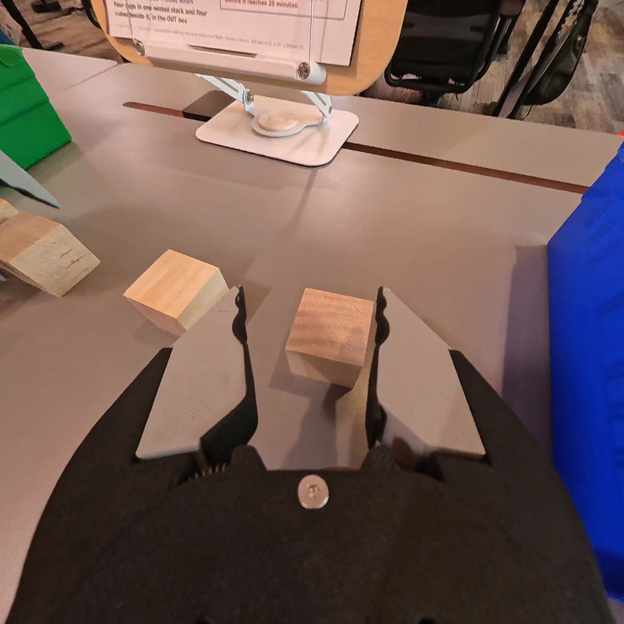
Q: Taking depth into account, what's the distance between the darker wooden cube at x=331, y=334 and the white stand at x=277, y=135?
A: 36.3 cm
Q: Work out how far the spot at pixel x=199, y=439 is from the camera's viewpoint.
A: 6.2 cm
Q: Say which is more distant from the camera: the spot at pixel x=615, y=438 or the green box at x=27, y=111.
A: the green box at x=27, y=111
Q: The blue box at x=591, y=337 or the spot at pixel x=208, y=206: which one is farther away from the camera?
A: the spot at pixel x=208, y=206
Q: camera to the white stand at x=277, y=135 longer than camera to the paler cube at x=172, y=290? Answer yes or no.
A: yes
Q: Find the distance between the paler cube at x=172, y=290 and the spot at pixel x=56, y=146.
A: 41.0 cm
